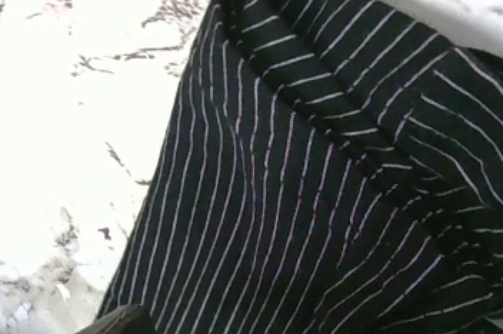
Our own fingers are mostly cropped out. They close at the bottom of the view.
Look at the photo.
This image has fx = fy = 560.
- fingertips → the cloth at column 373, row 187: 0.040 meters.
